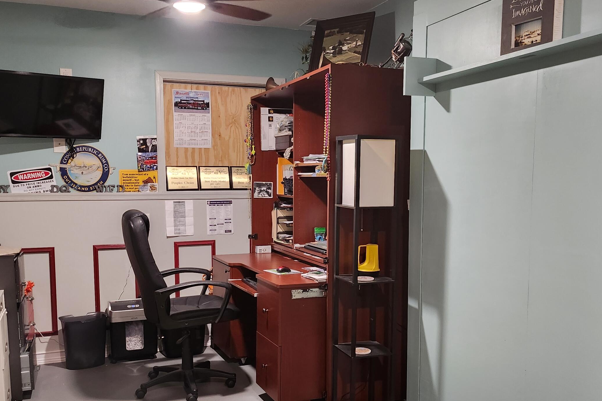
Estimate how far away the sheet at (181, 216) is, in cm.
475.4
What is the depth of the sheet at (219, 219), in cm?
499.7
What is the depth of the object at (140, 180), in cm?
479.7
